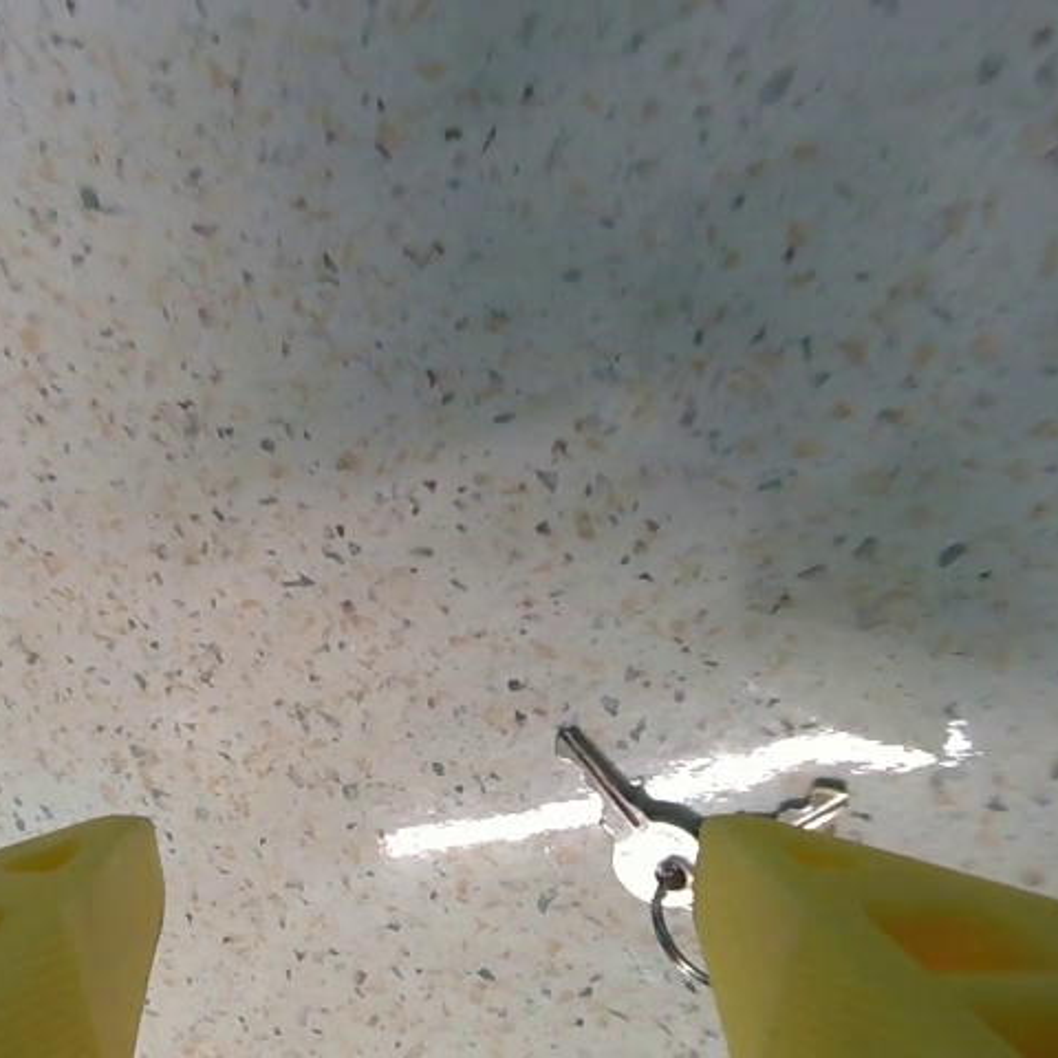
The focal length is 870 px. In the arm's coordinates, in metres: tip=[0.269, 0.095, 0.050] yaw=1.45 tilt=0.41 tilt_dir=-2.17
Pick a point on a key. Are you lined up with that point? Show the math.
Key: pixel (611, 801)
Going straight down, the gripper lands at: (525, 695)
Error right in the image ≈ 0.014 m
Error up in the image ≈ -0.015 m
Image right, in the arm's axes = (cos(yaw), sin(yaw)) = (cos(1.45), sin(1.45)) = (0.121, 0.993)
Image up, in the arm's axes = (-sin(yaw), cos(yaw)) = (-0.993, 0.121)
Move = error right × image right + error up × image up = 0.014 × (0.121, 0.993) + (-0.015) × (-0.993, 0.121) = (0.017, 0.012) m
Goal = tip + move = (0.269, 0.095) + (0.017, 0.012) = (0.286, 0.107) m
Distance to move = √(0.017² + 0.012²) = 0.021 m
Lined up (within 0.02 m)? 0.021 ≥ 0.02, so no
